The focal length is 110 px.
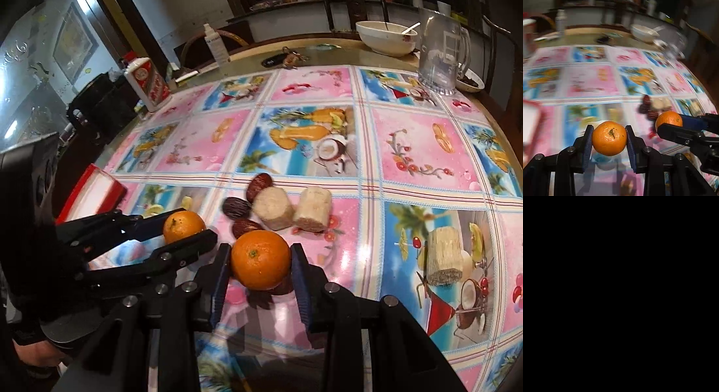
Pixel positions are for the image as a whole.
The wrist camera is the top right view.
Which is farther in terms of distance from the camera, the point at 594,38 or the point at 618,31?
the point at 618,31

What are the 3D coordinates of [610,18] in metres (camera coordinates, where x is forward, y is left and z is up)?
(1.143, 0.112, 1.003)

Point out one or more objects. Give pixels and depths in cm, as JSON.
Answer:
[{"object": "small round orange mandarin", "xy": [609, 138], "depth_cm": 9.1}]

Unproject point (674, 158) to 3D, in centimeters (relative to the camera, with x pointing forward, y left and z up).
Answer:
(6.7, -4.1, -4.5)

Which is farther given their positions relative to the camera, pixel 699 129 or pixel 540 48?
pixel 540 48

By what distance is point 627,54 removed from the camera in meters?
0.417

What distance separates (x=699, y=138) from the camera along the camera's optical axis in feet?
0.249

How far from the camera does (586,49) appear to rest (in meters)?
0.386

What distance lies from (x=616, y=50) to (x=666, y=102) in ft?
0.948

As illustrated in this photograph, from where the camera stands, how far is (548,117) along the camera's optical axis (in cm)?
18.8

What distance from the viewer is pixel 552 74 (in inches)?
10.39

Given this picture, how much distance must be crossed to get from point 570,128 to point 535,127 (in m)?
0.067

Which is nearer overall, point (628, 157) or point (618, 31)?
point (628, 157)

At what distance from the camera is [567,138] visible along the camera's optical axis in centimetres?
17.4

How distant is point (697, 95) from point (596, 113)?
381 millimetres

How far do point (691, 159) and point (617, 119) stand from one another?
208mm

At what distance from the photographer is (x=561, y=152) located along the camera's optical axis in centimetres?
6.7

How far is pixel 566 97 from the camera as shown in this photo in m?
0.230
